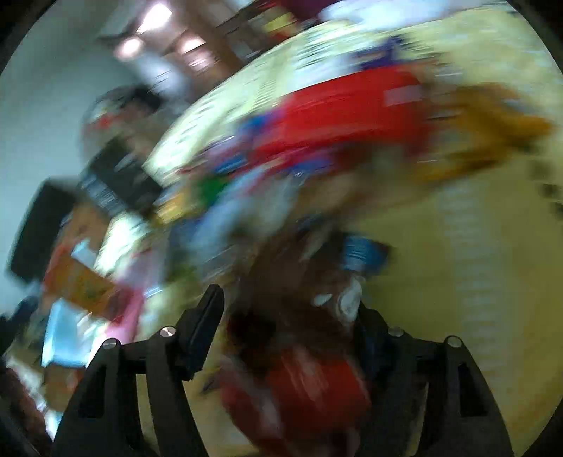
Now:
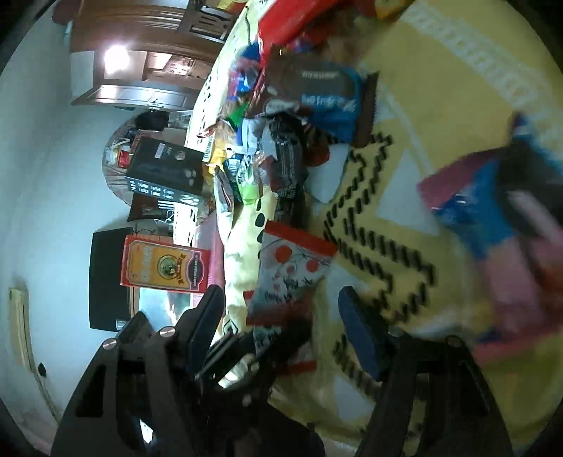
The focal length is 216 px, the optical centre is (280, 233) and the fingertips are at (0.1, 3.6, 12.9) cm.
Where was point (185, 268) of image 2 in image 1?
[105, 300]
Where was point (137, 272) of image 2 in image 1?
[59, 287]
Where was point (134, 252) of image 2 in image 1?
[62, 267]
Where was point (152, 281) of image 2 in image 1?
[72, 298]
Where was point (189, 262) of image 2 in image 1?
[109, 296]
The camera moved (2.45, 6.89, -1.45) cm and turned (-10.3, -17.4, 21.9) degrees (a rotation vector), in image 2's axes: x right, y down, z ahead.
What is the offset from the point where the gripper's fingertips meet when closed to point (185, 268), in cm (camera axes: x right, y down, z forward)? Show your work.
Match in image 1: (105, 300)
Lens distortion: too large to triangulate
Estimated depth ≈ 31.8 cm
Right of the camera ≈ -15.3 cm
Down from the camera ≈ 5.5 cm
From the fingertips = (right, down, depth) − fingertips = (-15.3, 5.5, 31.8) − (0.1, 3.6, 12.9) = (-15.4, 1.9, 18.9) cm
Between the fingers? no
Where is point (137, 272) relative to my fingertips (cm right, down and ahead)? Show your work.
Match in image 1: (59, 287)
Lens distortion: too large to triangulate
Estimated depth ≈ 26.5 cm
Right of the camera ≈ -21.4 cm
Down from the camera ≈ 5.8 cm
From the fingertips = (right, down, depth) − fingertips = (-21.4, 5.8, 26.5) − (0.1, 3.6, 12.9) = (-21.5, 2.2, 13.6) cm
Between the fingers? no
